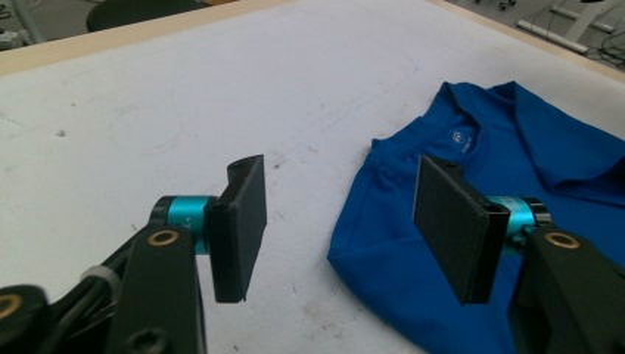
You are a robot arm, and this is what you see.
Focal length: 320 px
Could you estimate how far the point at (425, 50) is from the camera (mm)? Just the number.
383
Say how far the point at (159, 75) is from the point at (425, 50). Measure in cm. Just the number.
29.5
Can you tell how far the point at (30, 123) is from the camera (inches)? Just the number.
8.8
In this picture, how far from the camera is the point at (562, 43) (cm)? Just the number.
213.3
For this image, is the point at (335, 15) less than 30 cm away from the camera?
No.
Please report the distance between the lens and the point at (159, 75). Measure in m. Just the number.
0.279
